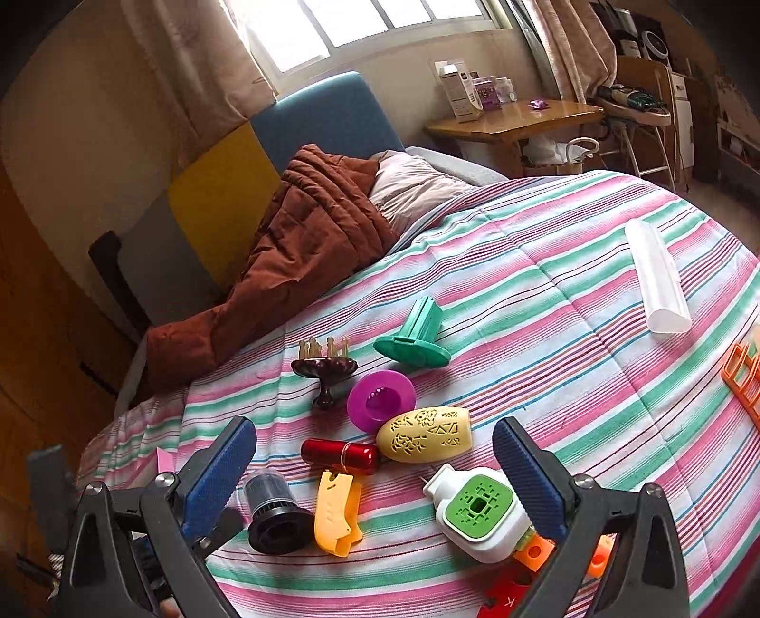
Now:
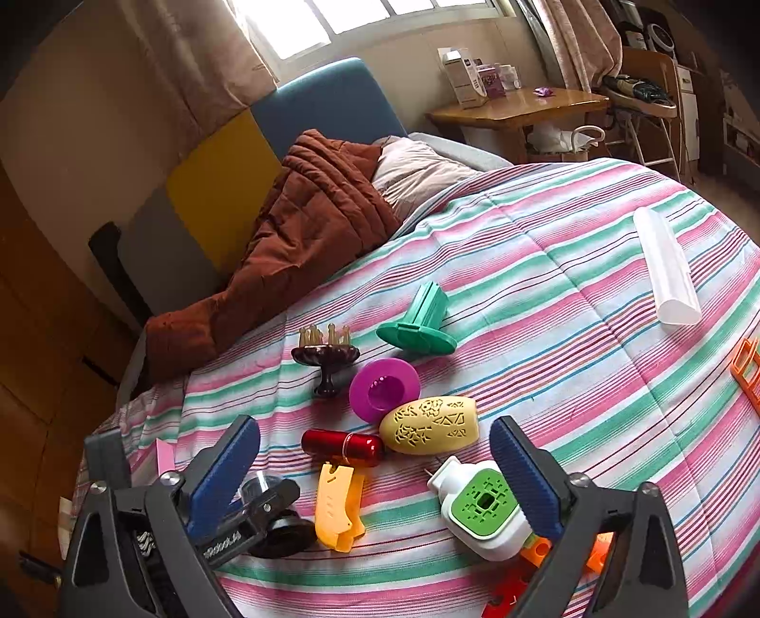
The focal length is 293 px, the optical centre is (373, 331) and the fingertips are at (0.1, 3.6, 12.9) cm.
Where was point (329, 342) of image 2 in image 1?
[328, 355]
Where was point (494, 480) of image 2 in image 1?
[486, 486]
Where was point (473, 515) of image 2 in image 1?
[466, 518]
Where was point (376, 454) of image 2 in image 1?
[373, 462]
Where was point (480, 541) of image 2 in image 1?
[474, 544]
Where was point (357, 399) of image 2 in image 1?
[355, 409]
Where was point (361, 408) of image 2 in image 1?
[358, 419]
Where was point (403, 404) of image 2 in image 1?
[400, 415]
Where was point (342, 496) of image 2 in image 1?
[341, 503]
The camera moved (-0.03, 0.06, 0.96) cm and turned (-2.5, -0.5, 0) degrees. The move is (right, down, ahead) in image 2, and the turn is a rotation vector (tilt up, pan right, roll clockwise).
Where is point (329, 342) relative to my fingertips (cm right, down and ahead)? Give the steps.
Same point in image 1: (328, 355)
Lens distortion: small
Without the rotation = (328, 355) rotated by (2.5, 0.5, 0) degrees = (331, 342)
Parallax in x = 331 - 329 = 2 px, too small to triangulate
Depth ≈ 25.8 cm
Right of the camera = (x - centre x) × depth / focal length = (329 - 373) × 25.8 / 293 = -3.9 cm
Down from the camera = (y - centre y) × depth / focal length = (342 - 331) × 25.8 / 293 = 1.0 cm
From the fingertips = (right, down, depth) - fingertips = (-3.9, 1.0, 25.8) - (0.1, 3.6, 12.9) = (-4.0, -2.6, 12.9) cm
If I closed now, would that point be between the fingertips? no
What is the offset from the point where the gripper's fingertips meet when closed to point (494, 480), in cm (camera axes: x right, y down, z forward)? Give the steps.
Same point in image 1: (486, 486)
Lens distortion: too large to triangulate
Depth ≈ 13.7 cm
Right of the camera ≈ 6.7 cm
Down from the camera ≈ 8.2 cm
From the fingertips = (right, down, depth) - fingertips = (6.7, 8.2, 13.7) - (0.1, 3.6, 12.9) = (6.6, 4.6, 0.8) cm
If I closed now, would that point be between the fingertips? no
